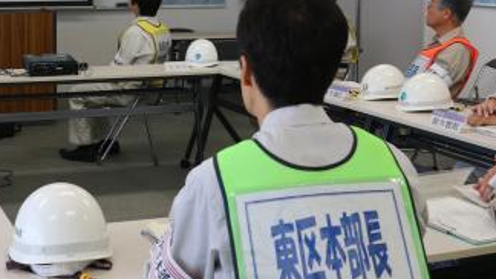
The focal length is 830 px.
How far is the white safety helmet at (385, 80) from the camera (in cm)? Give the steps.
Edges: (360, 82), (404, 81)
Actual size ≈ 22.2 cm
Size in the image = √((404 - 360)² + (82 - 81)²) = 44 px
Distance from the camera = focal length · actual size / size in the image = 830 · 22.2 / 44 = 418.8 cm
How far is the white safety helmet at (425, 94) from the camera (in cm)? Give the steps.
Edges: (398, 96), (451, 96)
Actual size ≈ 24.8 cm
Size in the image = 451 - 398 = 53 px
Distance from the camera = focal length · actual size / size in the image = 830 · 24.8 / 53 = 388.4 cm
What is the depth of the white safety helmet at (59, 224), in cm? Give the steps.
Edges: (7, 250), (112, 250)
Actual size ≈ 23.0 cm
Size in the image = 112 - 7 = 105 px
Distance from the camera = focal length · actual size / size in the image = 830 · 23.0 / 105 = 181.8 cm
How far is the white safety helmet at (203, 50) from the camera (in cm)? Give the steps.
Edges: (185, 54), (217, 54)
Actual size ≈ 22.3 cm
Size in the image = 217 - 185 = 32 px
Distance from the camera = focal length · actual size / size in the image = 830 · 22.3 / 32 = 578.4 cm
